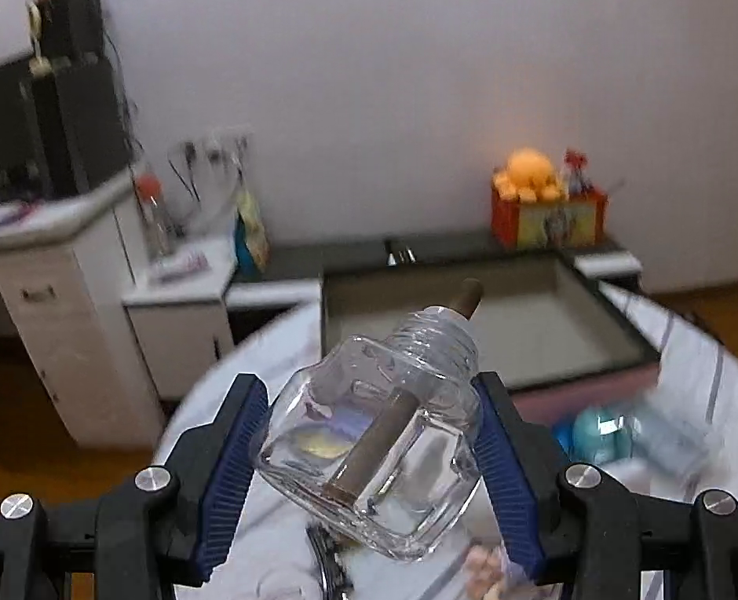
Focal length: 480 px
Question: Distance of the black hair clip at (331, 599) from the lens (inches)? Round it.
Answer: 10 in

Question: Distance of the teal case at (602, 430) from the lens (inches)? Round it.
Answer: 12 in

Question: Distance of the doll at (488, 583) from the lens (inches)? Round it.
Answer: 10 in

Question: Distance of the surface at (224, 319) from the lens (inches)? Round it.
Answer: 49 in

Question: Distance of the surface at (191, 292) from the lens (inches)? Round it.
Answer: 49 in

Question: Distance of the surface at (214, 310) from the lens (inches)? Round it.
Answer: 49 in

